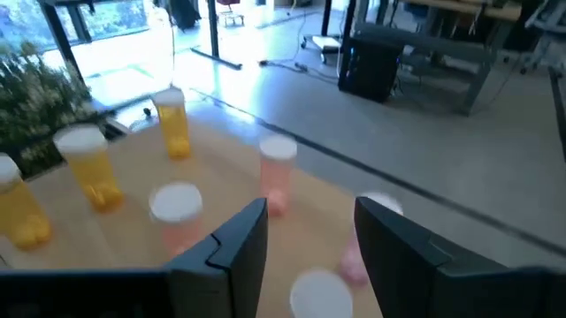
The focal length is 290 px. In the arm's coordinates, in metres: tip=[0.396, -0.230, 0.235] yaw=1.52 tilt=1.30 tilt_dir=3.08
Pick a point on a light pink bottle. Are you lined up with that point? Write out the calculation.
Light pink bottle: pixel (278, 146)
Spot straight below the gripper: below the image
Gap right in the image ≈ -0.016 m
Gap up in the image ≈ 0.087 m
Image right, in the arm's axes = (cos(yaw), sin(yaw)) = (cos(1.52), sin(1.52)) = (0.051, 0.999)
Image up, in the arm's axes = (-sin(yaw), cos(yaw)) = (-0.999, 0.051)
Move = gap right × image right + gap up × image up = -0.016 × (0.051, 0.999) + 0.087 × (-0.999, 0.051) = (-0.088, -0.012) m
New position = tip + move = (0.396, -0.230) + (-0.088, -0.012) = (0.308, -0.242) m
Distance to move = √((-0.088)² + (-0.012)²) = 0.089 m
Lined up (within 0.02 m)? 0.089 ≥ 0.02, so no
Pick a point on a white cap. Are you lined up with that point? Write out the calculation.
White cap: pixel (175, 201)
Spot straight below the gripper: below the image
Gap right in the image ≈ -0.070 m
Gap up in the image ≈ 0.033 m
Image right, in the arm's axes = (cos(yaw), sin(yaw)) = (cos(1.52), sin(1.52)) = (0.051, 0.999)
Image up, in the arm's axes = (-sin(yaw), cos(yaw)) = (-0.999, 0.051)
Move = gap right × image right + gap up × image up = -0.070 × (0.051, 0.999) + 0.033 × (-0.999, 0.051) = (-0.037, -0.068) m
New position = tip + move = (0.396, -0.230) + (-0.037, -0.068) = (0.359, -0.298) m
Distance to move = √((-0.037)² + (-0.068)²) = 0.077 m
Lined up (within 0.02 m)? 0.077 ≥ 0.02, so no
